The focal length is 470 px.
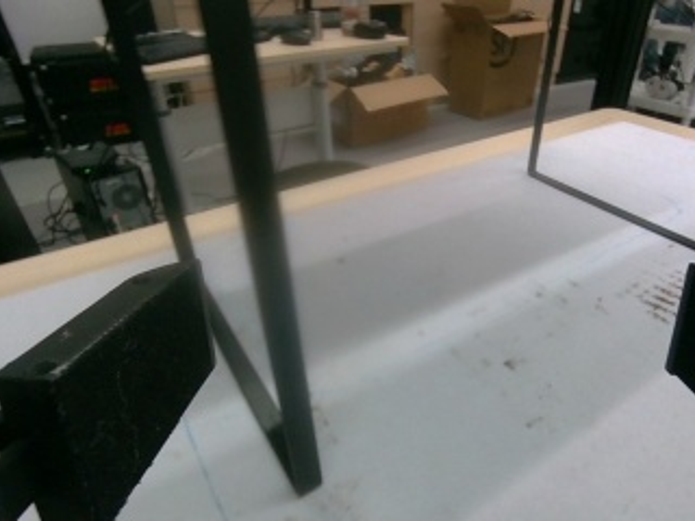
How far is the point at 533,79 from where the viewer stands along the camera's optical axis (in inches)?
111.85

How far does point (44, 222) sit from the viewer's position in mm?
1878

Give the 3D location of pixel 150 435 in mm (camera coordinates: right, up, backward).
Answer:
(-30, -27, -75)

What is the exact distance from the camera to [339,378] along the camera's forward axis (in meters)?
0.27

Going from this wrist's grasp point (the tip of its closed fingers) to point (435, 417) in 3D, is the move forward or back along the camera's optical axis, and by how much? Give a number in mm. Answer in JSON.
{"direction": "forward", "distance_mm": 132}

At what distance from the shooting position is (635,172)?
49.3 centimetres

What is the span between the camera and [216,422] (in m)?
0.25

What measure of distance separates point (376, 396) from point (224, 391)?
3.32 inches

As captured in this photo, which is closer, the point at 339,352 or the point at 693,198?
the point at 339,352

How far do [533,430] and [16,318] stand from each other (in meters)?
0.34

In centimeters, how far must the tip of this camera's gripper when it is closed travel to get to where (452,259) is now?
26.3

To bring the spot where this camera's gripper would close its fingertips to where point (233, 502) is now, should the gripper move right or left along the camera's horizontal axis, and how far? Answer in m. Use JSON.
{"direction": "left", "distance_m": 0.071}

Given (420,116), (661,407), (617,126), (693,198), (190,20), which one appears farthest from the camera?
(420,116)

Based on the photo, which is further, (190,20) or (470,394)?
(190,20)

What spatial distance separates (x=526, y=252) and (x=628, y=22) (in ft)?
4.15

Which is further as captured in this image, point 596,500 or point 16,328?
point 16,328

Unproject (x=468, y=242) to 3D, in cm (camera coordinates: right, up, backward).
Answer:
(10.1, 1.5, -38.7)

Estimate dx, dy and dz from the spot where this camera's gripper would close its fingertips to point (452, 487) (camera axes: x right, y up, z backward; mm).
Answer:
(28, -97, -100)

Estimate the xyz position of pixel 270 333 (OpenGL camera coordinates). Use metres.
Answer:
(-0.025, -0.024, -0.157)

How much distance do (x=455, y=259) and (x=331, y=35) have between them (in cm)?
134.6

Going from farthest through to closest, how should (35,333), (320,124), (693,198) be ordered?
(320,124) → (693,198) → (35,333)

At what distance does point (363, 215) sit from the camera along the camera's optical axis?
432mm

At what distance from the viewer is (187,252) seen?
345 mm

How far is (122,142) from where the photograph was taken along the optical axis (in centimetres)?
257.9

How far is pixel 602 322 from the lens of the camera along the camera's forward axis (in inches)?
11.64

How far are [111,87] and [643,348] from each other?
8.841 feet

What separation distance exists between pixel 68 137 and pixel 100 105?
22.8 cm
